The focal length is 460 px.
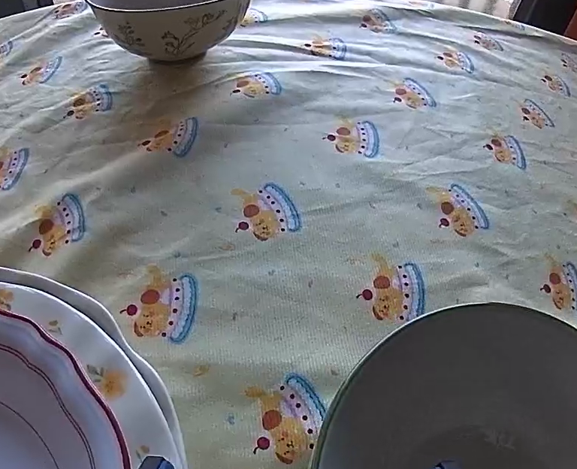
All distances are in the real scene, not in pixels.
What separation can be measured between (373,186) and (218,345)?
0.134 meters

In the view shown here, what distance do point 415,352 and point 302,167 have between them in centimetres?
16.8

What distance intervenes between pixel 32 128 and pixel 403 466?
1.016ft

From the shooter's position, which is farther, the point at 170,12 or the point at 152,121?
the point at 152,121

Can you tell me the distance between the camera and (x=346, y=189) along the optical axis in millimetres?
271

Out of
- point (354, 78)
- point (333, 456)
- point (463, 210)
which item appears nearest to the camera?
point (333, 456)

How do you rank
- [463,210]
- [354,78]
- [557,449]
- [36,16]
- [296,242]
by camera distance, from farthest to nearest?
1. [36,16]
2. [354,78]
3. [463,210]
4. [296,242]
5. [557,449]

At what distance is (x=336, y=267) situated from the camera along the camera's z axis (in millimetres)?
239

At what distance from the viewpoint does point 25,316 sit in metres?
0.165

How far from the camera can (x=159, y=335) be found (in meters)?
0.208

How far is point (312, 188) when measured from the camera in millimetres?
269

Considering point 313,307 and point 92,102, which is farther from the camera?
point 92,102

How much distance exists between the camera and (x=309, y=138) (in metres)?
0.295

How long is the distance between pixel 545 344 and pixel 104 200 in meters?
0.225

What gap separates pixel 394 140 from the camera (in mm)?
303

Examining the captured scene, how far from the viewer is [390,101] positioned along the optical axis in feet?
1.076

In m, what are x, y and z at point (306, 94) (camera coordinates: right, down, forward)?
(0.012, -0.101, 0.320)

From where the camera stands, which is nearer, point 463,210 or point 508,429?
point 508,429

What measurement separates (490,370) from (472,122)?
241 millimetres

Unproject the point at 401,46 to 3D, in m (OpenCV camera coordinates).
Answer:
(0.097, -0.172, 0.381)

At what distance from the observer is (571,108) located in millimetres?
374

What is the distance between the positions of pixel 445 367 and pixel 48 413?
0.142m

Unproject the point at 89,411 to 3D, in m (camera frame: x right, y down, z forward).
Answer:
(-0.068, 0.057, 0.137)
